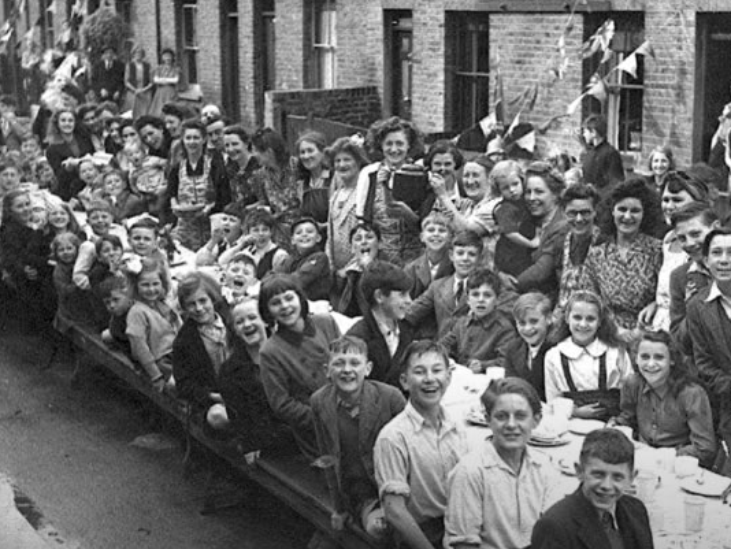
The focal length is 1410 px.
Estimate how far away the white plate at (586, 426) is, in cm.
697.7
